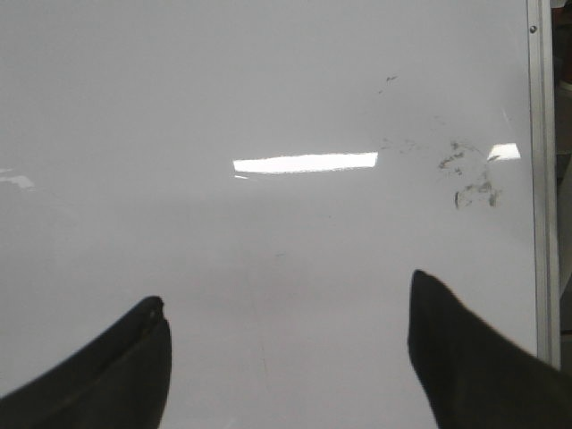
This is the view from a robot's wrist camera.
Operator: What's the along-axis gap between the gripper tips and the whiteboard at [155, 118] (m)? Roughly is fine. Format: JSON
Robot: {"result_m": 0.29}
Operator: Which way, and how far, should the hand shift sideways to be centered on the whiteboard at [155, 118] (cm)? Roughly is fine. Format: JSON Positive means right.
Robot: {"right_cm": -12}
